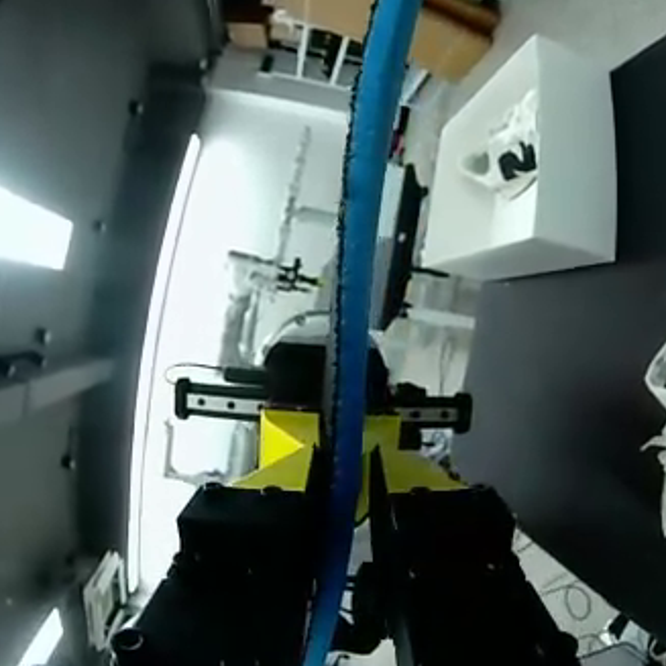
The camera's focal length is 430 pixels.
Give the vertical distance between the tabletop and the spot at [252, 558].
~409 mm
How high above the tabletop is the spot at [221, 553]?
~415 mm
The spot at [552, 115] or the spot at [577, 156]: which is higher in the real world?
the spot at [552, 115]
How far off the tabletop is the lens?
~413 mm
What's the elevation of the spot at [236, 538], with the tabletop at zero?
~413 mm
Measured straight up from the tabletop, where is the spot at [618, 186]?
~0 mm
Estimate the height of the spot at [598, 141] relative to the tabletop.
~37 mm
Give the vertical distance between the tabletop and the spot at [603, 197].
~29 mm
